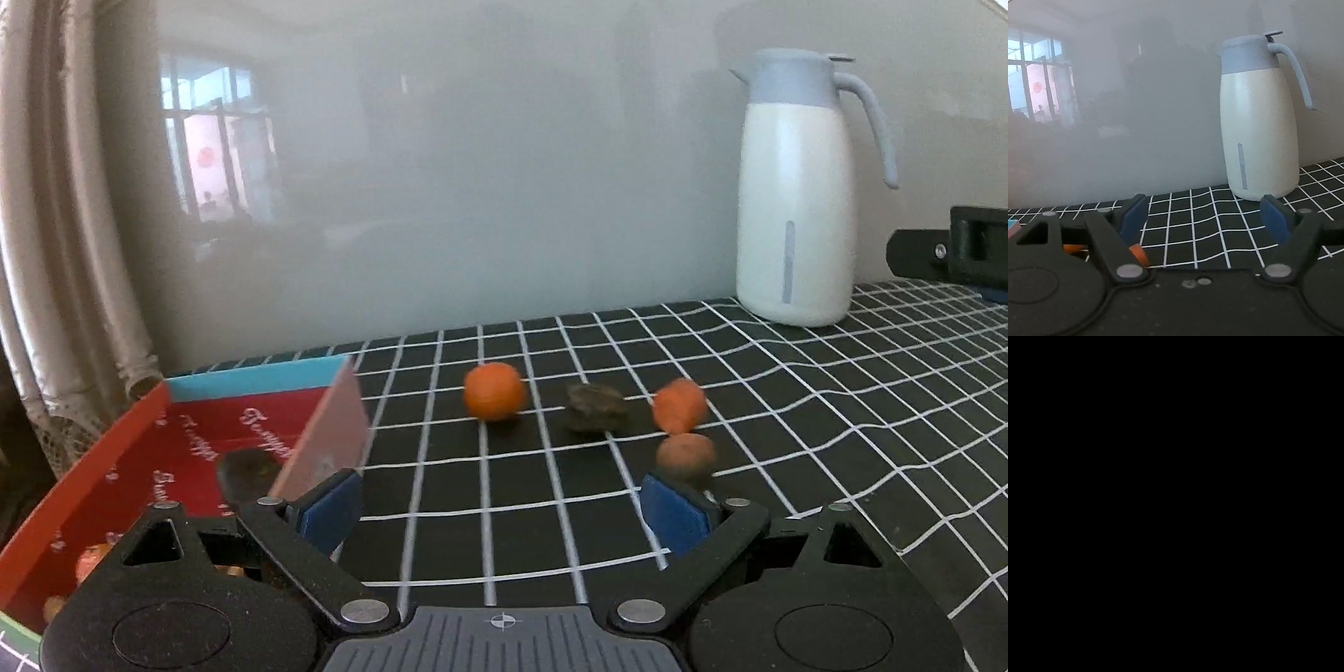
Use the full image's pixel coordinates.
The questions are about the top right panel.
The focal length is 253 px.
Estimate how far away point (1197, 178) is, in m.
0.514
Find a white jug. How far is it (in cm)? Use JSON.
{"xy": [1259, 133], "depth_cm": 37.2}
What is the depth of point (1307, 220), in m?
0.085
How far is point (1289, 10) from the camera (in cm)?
46.2
